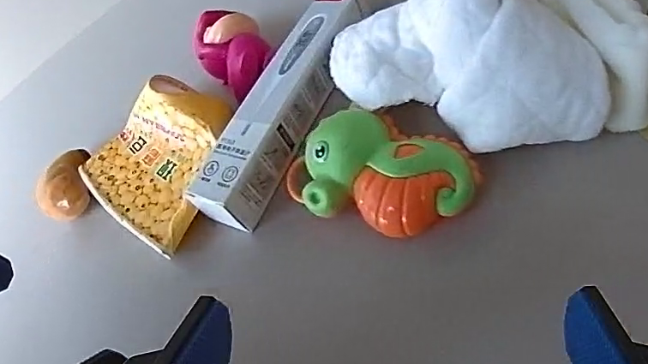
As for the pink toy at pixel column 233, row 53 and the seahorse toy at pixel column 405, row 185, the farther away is the pink toy.
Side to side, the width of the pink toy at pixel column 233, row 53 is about 39 mm.
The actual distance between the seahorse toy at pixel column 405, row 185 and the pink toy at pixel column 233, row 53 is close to 129 mm.
